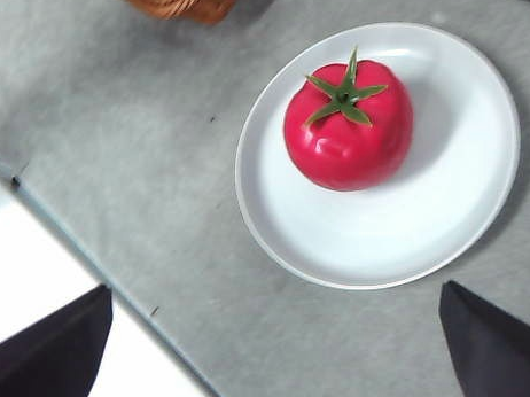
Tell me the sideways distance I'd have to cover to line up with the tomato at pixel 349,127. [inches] 1.6 inches to the right
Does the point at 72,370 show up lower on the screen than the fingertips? yes
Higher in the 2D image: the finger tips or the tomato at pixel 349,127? the tomato at pixel 349,127
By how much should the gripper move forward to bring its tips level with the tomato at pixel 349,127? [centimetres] 17.8 centimetres
